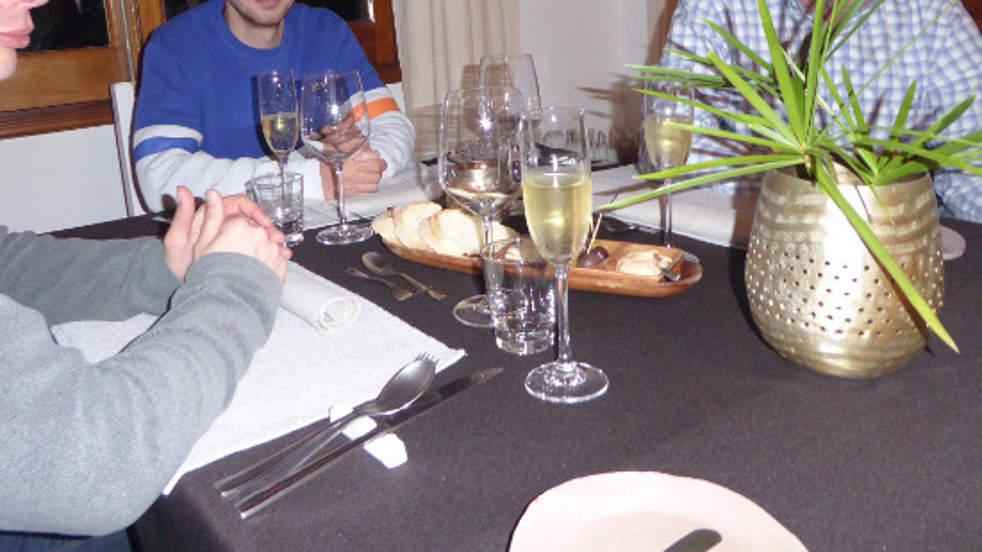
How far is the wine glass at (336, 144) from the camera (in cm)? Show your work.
Edge pixels: (332, 73), (340, 245)
Physical span across the line of sight ≈ 22.5 cm
Span in pixels = √((340 - 332)² + (245 - 73)²) = 172 px
Focal length ≈ 830 px
Distance = focal length · physical span / span in pixels = 830 · 22.5 / 172 = 108.6 cm
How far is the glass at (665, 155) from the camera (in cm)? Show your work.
Edge pixels: (666, 83), (666, 245)
Physical span across the line of sight ≈ 17.5 cm
Span in pixels = 245 - 83 = 162 px
Distance = focal length · physical span / span in pixels = 830 · 17.5 / 162 = 89.7 cm
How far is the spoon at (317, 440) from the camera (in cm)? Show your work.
Edge pixels: (225, 498), (436, 365)
Physical span across the line of sight ≈ 17.6 cm
Span in pixels = √((436 - 225)² + (498 - 365)²) = 249 px
Distance = focal length · physical span / span in pixels = 830 · 17.6 / 249 = 58.7 cm
